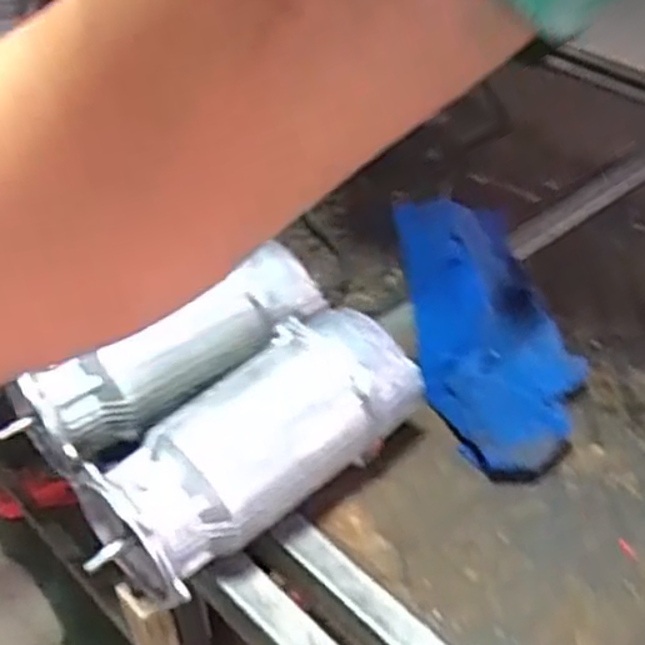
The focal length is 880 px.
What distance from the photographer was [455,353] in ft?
3.024

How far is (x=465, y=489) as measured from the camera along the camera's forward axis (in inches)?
32.04

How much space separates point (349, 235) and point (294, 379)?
0.424m

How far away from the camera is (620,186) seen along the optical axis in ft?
3.910

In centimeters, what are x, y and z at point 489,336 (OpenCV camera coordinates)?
(17.9, 1.5, 93.7)

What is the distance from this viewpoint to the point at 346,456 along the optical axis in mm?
772

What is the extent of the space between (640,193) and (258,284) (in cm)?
62.2

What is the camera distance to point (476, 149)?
1.364 meters

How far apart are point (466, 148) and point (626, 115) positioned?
25.2 cm

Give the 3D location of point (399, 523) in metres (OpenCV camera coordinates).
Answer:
(0.069, 0.181, 0.783)

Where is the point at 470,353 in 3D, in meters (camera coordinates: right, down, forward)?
(0.157, 0.032, 0.927)

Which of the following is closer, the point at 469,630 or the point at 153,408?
the point at 469,630

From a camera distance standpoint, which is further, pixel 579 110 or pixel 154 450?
pixel 579 110

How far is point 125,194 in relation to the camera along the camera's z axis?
232 mm

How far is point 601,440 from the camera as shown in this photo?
85.6 centimetres

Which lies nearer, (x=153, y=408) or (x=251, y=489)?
(x=251, y=489)

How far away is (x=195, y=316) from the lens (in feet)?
2.724

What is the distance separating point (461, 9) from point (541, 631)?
0.645m

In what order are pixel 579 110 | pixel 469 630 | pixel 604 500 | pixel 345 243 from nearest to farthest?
pixel 469 630 < pixel 604 500 < pixel 345 243 < pixel 579 110

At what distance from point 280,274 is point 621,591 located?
422 millimetres

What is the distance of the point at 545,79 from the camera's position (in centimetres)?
130.4

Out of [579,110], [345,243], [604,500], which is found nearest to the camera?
[604,500]

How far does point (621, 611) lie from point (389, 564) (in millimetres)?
195
